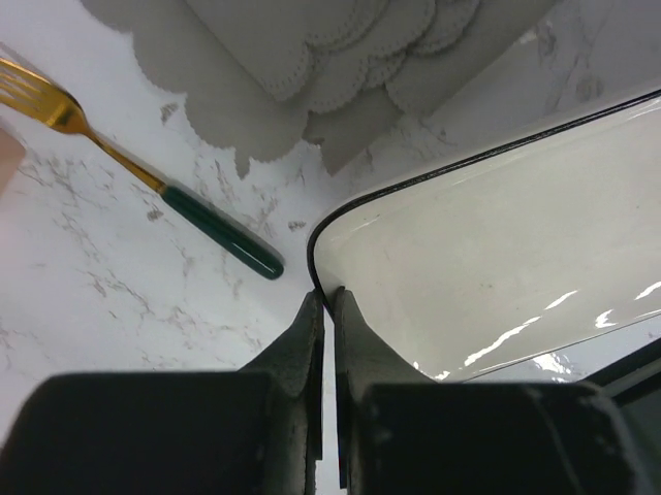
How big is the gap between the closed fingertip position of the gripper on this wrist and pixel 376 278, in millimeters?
21

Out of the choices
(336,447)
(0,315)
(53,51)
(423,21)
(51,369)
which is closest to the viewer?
(336,447)

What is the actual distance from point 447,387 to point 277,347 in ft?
0.209

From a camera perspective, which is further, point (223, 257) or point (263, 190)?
point (223, 257)

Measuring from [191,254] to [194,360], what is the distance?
88mm

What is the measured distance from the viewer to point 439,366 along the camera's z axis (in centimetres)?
20.1

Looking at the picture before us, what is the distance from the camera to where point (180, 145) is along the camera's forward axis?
220 mm

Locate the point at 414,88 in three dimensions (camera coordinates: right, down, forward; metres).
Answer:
(0.037, -0.076, 0.191)

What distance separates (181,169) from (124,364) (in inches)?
6.46

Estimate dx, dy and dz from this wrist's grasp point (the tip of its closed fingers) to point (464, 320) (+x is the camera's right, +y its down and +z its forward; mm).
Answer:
(60, 14, 35)

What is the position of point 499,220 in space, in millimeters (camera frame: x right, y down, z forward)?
(62, -11, 155)

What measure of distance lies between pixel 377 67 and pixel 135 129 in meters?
0.132

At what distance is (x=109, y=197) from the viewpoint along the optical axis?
0.236m

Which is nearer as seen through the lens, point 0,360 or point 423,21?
point 423,21

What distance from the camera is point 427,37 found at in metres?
0.182

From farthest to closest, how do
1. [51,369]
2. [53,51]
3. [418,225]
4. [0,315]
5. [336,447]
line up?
1. [51,369]
2. [0,315]
3. [53,51]
4. [418,225]
5. [336,447]

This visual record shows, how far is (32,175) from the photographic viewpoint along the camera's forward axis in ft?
0.764

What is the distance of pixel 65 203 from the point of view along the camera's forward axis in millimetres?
240

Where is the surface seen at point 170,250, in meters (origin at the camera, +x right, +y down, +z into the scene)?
(-0.102, 0.001, 0.250)

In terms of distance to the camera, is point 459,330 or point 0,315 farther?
point 0,315

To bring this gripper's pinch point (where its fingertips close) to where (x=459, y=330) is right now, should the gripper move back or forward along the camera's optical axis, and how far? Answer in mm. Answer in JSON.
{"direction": "forward", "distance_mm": 39}

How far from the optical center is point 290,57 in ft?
0.618

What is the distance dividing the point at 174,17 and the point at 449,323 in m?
0.193

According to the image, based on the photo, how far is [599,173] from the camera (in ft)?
0.492

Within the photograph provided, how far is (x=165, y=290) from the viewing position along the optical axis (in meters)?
0.264

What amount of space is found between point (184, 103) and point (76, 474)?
0.210 m

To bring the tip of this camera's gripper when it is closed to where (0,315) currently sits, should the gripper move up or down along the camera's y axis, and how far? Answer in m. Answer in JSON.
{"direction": "down", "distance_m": 0.028}
